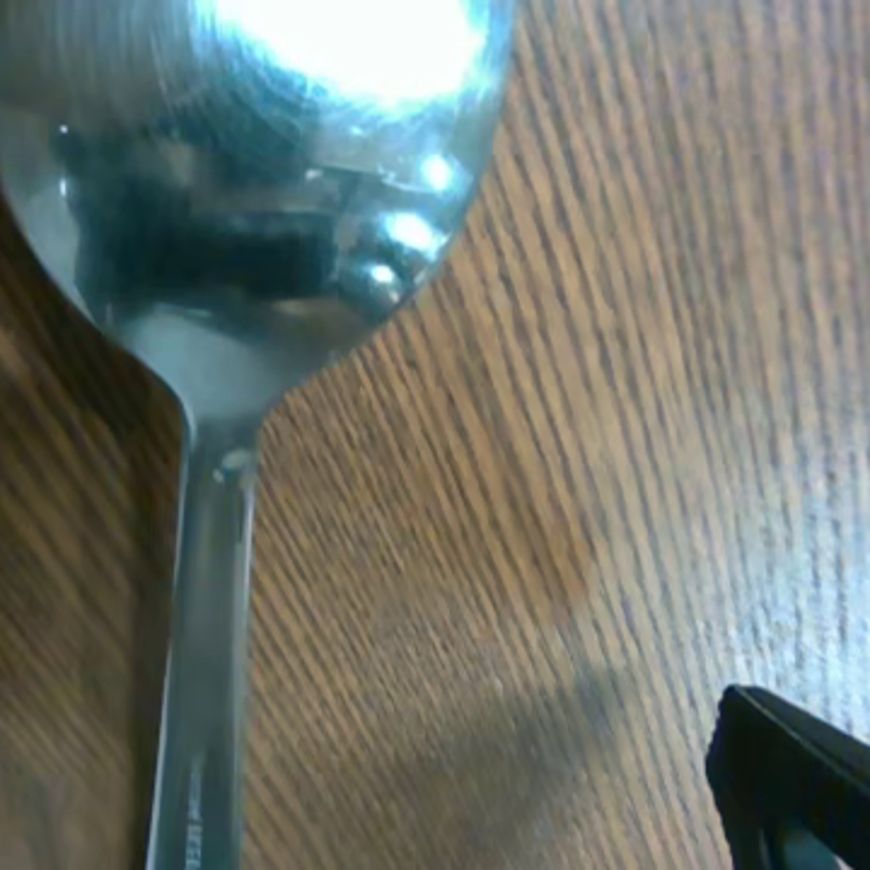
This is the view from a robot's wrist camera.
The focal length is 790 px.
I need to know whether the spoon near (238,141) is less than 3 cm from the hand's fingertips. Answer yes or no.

no

